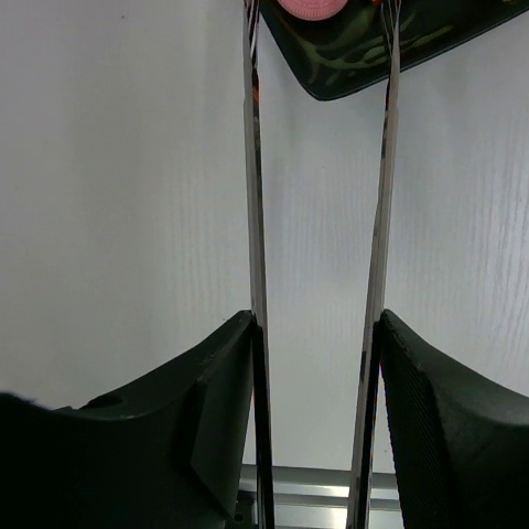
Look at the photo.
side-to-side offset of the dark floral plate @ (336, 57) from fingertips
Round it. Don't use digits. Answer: One centimetre to the right
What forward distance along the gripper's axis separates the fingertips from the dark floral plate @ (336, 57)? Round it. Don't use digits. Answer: Fifteen centimetres
